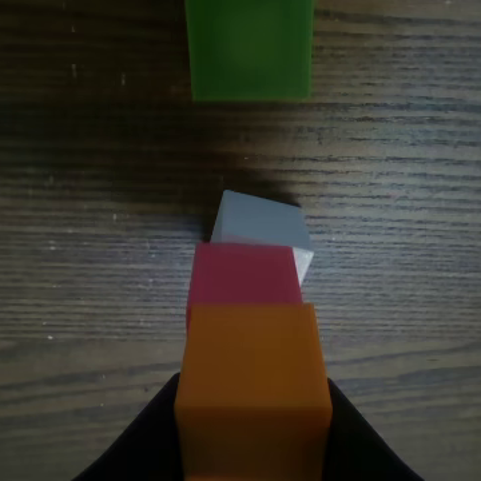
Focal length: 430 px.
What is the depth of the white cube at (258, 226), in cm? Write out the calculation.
Physical size ≈ 3.0 cm
Edge pixels: (219, 207), (313, 252)
Size in pixels = √((313 − 219)² + (252 − 207)²) = 104 px
Distance = focal length × physical size / size in pixels = 430 × 3.0 / 104 = 12.4 cm
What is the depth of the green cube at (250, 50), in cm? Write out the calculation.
Physical size ≈ 2.5 cm
Edge pixels: (189, 50), (311, 50)
Size in pixels = 311 − 189 = 122 px
Distance = focal length × physical size / size in pixels = 430 × 2.5 / 122 = 8.8 cm
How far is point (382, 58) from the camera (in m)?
0.116
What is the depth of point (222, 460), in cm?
7.6
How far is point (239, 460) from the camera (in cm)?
7.6
